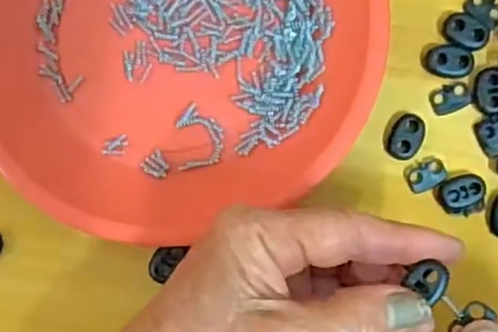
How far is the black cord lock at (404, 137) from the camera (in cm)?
31.7
